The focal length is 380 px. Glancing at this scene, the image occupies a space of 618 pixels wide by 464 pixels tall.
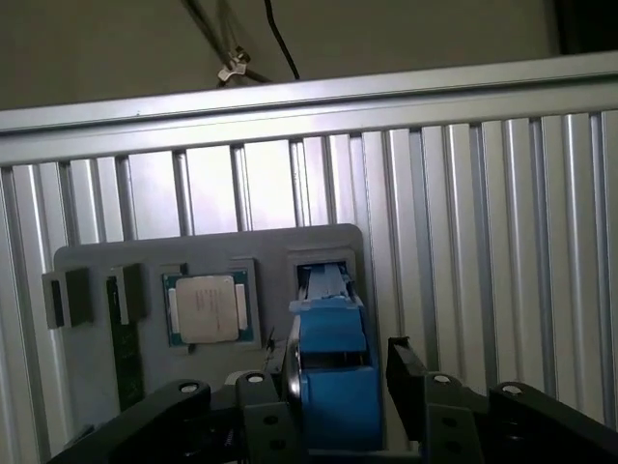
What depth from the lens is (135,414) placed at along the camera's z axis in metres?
0.088

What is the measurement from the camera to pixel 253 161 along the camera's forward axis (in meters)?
0.254

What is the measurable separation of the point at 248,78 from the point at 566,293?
0.756 metres

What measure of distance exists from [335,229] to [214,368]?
0.121m

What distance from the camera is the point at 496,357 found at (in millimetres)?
257

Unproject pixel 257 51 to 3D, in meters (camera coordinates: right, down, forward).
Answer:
(-0.131, -0.477, 0.978)

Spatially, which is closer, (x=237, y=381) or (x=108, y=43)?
(x=237, y=381)

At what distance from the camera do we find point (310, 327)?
11.1 cm

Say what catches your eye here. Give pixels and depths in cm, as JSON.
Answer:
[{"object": "green memory stick", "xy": [126, 338], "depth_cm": 23.6}]

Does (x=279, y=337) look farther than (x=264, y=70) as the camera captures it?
No

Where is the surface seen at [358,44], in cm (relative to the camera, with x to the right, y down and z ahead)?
(12.7, -48.6, 96.1)

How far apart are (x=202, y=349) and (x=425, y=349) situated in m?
0.148

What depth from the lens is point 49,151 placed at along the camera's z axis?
0.253 metres

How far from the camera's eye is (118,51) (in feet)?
3.285

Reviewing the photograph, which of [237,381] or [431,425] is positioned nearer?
[431,425]

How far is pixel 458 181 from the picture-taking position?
0.254 metres

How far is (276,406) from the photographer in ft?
0.291

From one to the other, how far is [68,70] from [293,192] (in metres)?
1.062
